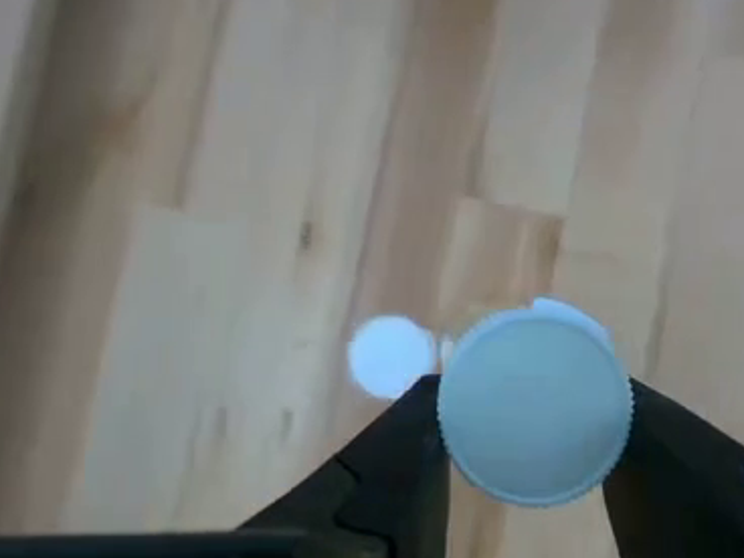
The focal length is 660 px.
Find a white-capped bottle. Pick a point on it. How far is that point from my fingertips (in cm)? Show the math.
Where the fingertips would meet: pixel (520, 405), depth: about 11.0 cm
White-capped bottle: pixel (536, 407), depth: about 8.8 cm
Ahead = object depth - fingertip depth = 8.8 - 11.0 = -2.2 cm
Right of the fingertips: about 0.0 cm
Down from the fingertips: about -0.3 cm
Straight-line distance = sqrt(ahead^2 + right^2 + down^2) = sqrt((-2.2)^2 + 0.0^2 + (-0.3)^2) = 2.2 cm
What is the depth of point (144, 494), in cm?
26.5
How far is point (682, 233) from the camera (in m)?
0.269
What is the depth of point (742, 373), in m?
0.265
